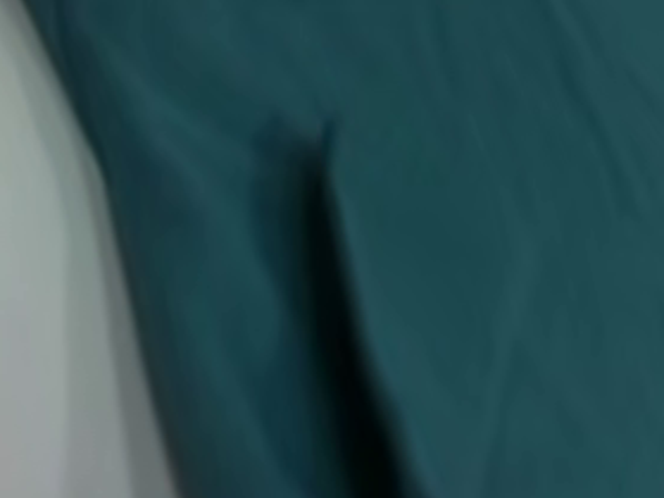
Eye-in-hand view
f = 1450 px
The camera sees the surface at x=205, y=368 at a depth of 0.261 meters.
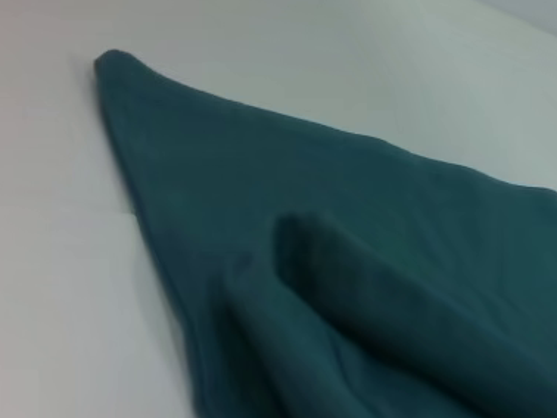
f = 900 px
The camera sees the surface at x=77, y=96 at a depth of 0.439 meters.
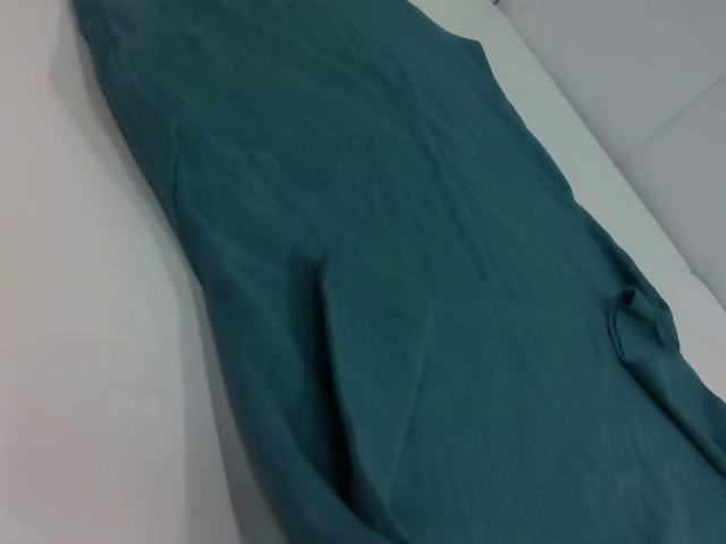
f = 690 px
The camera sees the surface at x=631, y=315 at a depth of 0.555 meters.
